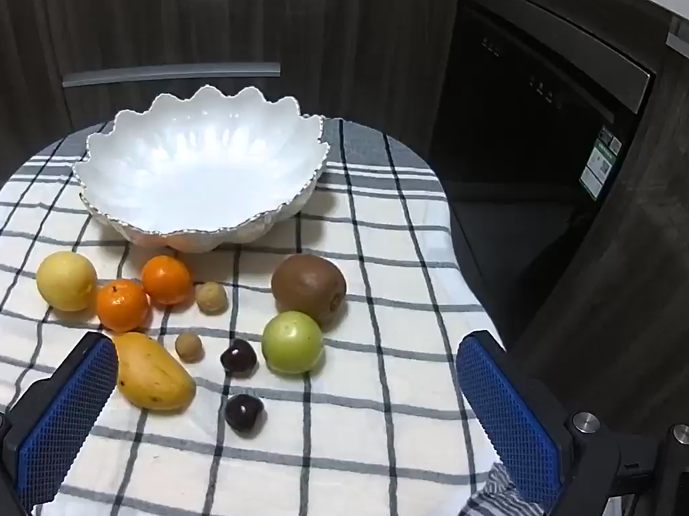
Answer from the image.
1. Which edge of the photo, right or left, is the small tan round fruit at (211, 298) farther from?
right
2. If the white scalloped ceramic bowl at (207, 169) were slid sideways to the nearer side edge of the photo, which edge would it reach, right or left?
left
